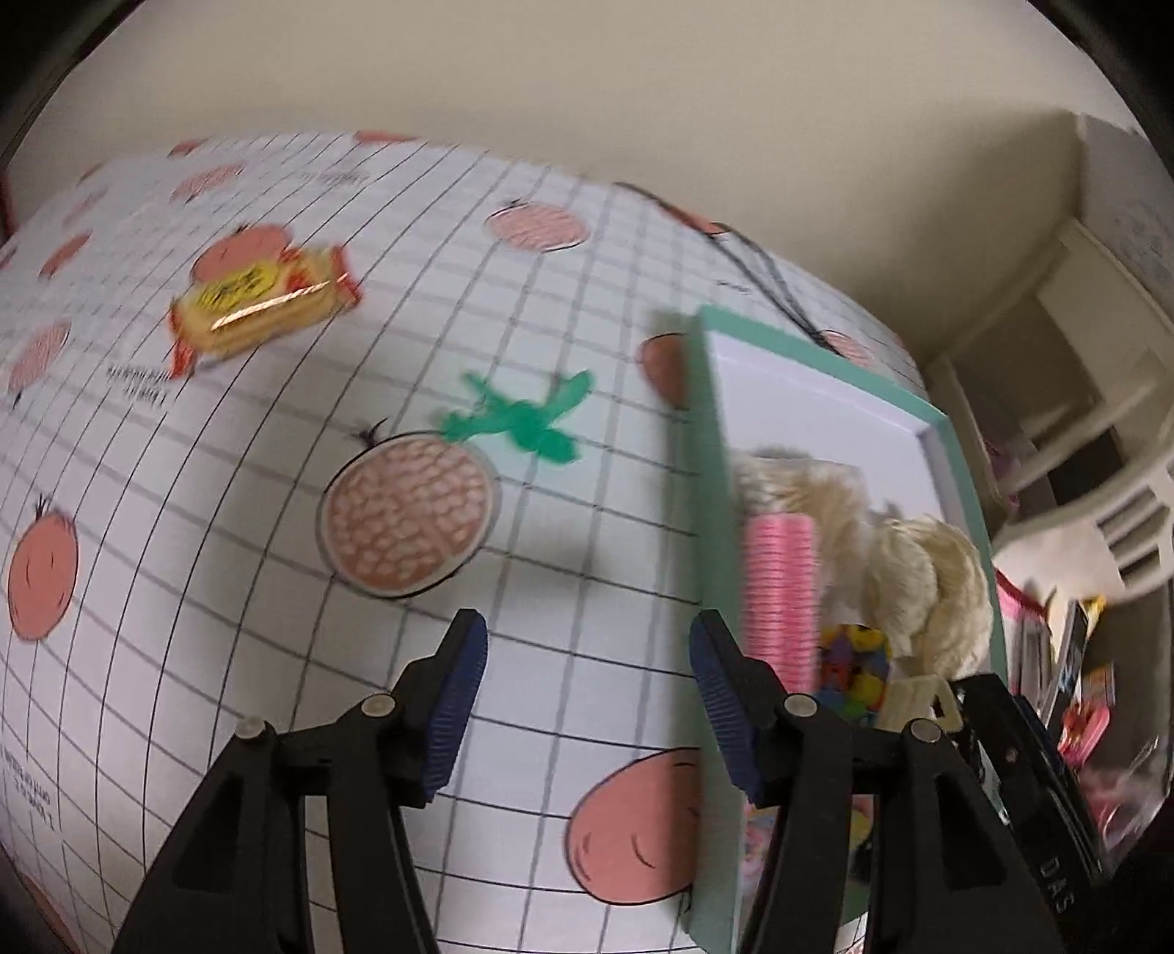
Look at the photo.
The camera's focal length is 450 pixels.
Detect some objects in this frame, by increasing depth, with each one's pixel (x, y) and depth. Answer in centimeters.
1. pink hair roller: [781, 627], 12.8 cm
2. colorful plastic toy: [855, 660], 13.6 cm
3. yellow snack package: [252, 287], 14.1 cm
4. cream yarn bundle: [925, 587], 16.9 cm
5. cream yarn bundle: [834, 495], 17.3 cm
6. green plastic toy: [527, 423], 18.0 cm
7. green storage box: [753, 385], 22.8 cm

